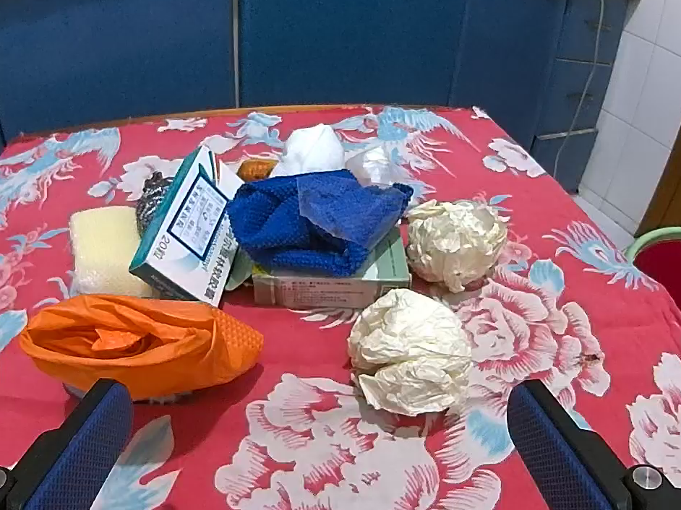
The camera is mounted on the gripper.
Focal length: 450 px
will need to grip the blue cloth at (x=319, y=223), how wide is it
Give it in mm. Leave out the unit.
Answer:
54
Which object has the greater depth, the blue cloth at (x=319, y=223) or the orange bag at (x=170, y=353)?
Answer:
blue cloth
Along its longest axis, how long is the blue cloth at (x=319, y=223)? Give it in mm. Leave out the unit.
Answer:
86
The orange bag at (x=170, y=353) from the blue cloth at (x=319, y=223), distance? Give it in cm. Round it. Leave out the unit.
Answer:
10
